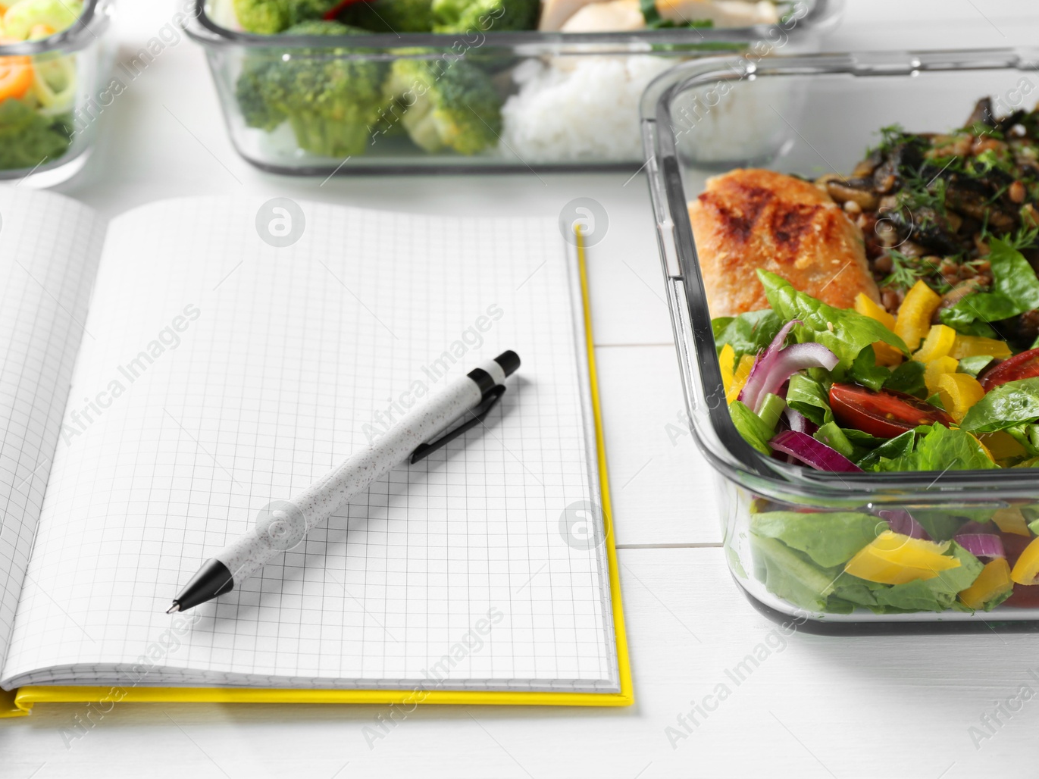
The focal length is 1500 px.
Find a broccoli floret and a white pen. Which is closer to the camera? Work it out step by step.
Broccoli floret: at (314, 92), depth: about 49.4 cm
White pen: at (354, 476), depth: about 40.2 cm
Compare the depths: 40.2 < 49.4
Closer: white pen
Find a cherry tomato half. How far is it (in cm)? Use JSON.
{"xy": [881, 411], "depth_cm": 38.5}
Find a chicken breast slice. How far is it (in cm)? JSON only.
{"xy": [775, 242], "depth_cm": 44.7}
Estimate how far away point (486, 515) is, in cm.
40.3
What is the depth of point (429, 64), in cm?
48.7
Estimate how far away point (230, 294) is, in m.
0.45
